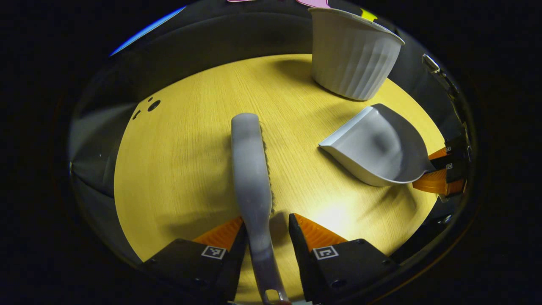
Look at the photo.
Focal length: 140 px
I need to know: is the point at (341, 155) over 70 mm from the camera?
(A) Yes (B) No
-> (A) Yes
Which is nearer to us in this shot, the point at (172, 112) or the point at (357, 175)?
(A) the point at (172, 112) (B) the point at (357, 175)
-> (B) the point at (357, 175)
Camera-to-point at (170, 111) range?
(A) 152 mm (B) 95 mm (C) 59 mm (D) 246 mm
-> (D) 246 mm
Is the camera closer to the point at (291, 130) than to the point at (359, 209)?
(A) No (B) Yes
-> (A) No
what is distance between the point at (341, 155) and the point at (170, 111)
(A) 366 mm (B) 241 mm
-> (A) 366 mm
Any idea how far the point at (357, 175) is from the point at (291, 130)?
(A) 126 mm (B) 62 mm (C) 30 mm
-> (A) 126 mm
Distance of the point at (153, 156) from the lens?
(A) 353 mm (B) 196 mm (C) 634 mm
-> (B) 196 mm
